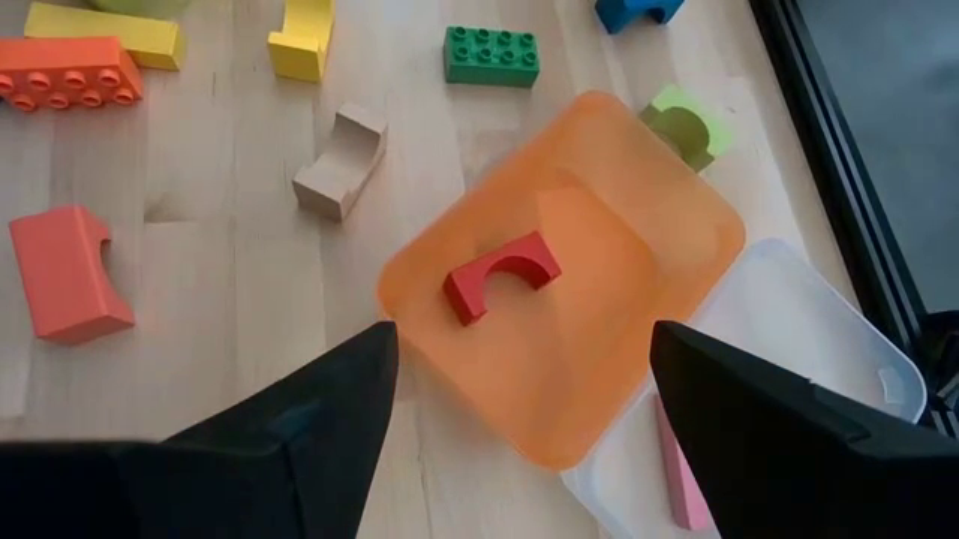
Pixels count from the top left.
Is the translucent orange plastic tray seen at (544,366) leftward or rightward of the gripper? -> Right.
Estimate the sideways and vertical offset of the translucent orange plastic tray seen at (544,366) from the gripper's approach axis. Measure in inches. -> Right by 1.1 in; down by 4.1 in.
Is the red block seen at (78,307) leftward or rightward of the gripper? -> Left.
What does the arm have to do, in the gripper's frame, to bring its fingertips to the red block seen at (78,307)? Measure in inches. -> Left by 7.8 in; down by 1.6 in; forward by 4.3 in.
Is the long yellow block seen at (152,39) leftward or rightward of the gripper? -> Left.
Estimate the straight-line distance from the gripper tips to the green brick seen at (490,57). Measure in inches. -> 10.8 in.
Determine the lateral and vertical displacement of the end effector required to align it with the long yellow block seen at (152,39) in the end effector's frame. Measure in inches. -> Left by 8.1 in; up by 3.2 in.
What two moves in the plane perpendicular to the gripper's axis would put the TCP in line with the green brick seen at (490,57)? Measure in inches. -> Left by 0.2 in; up by 2.9 in.
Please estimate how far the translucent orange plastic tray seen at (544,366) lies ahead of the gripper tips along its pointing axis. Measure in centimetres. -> 16.2 cm.
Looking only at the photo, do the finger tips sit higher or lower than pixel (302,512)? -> Higher.
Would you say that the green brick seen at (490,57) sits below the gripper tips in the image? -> No.
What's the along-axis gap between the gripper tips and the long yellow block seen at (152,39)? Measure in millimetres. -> 221 mm.
